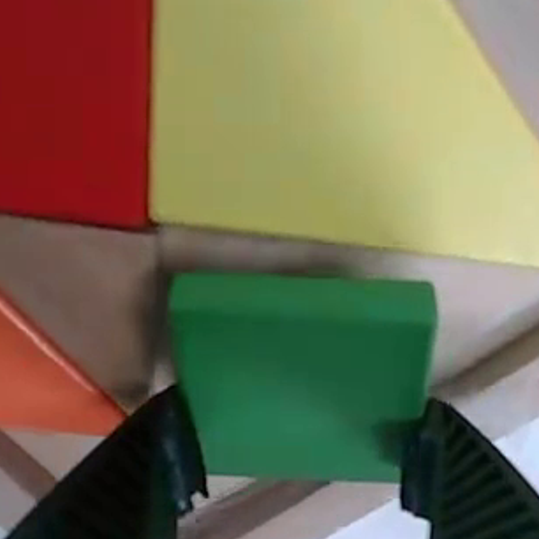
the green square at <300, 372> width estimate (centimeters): 3.8
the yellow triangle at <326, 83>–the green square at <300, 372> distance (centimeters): 4.2
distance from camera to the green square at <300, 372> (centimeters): 12.0
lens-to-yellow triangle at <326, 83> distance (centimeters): 11.2
